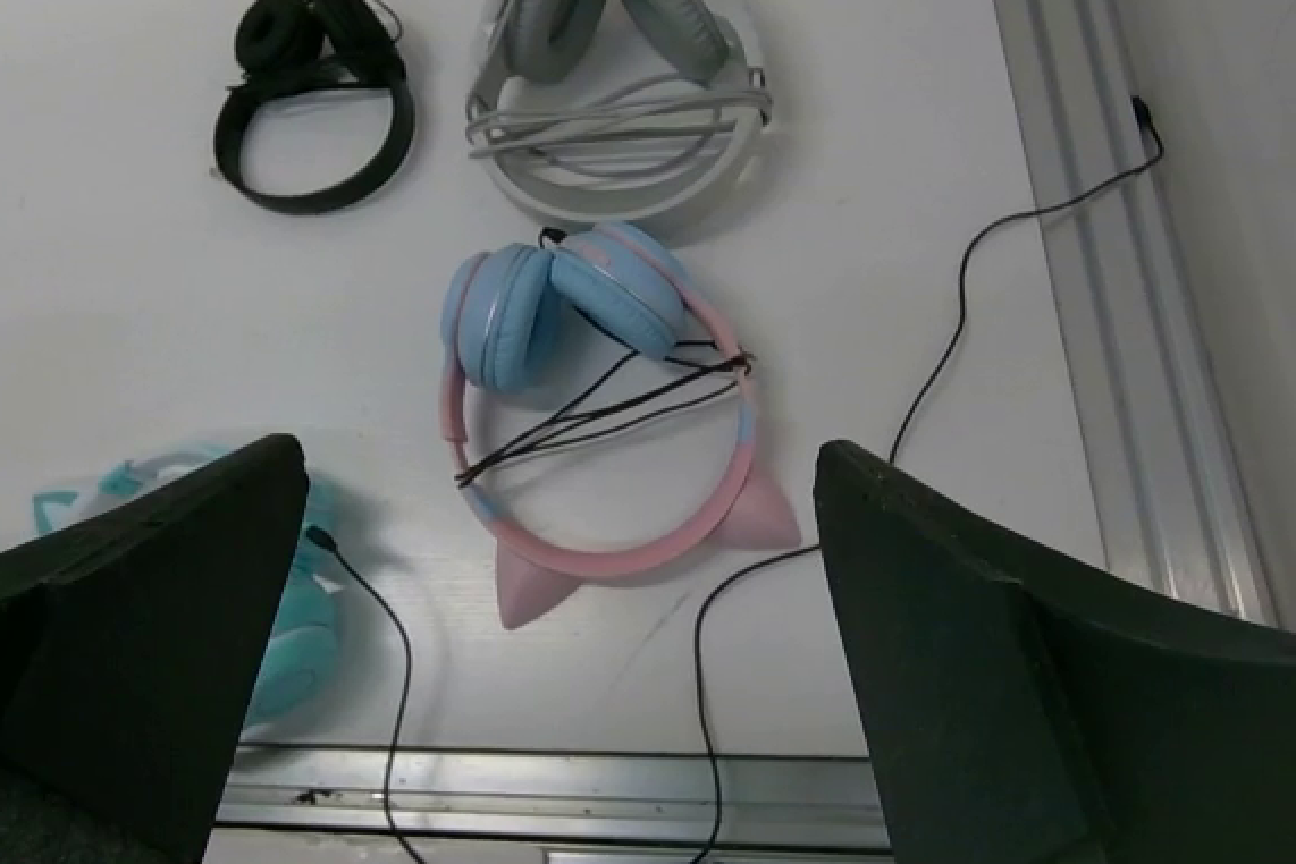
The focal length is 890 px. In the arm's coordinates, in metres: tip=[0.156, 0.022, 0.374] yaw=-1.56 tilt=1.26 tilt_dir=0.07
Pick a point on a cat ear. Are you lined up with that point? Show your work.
Cat ear: at (532, 588)
Going straight down, the gripper lands at: (718, 627)
Error right in the image ~ -0.101 m
Error up in the image ~ 0.022 m
Image right, in the arm's axes = (cos(yaw), sin(yaw)) = (cos(-1.56), sin(-1.56)) = (0.011, -1.000)
Image up, in the arm's axes = (-sin(yaw), cos(yaw)) = (1.000, 0.011)
Move = error right * image right + error up * image up = -0.101 * (0.011, -1.000) + 0.022 * (1.000, 0.011) = (0.021, 0.101) m
New position = tip + move = (0.156, 0.022) + (0.021, 0.101) = (0.177, 0.123) m
Length of the move = sqrt(0.021**2 + 0.101**2) = 0.103 m
Lined up (within 0.02 m)? 0.103 >= 0.02, so no
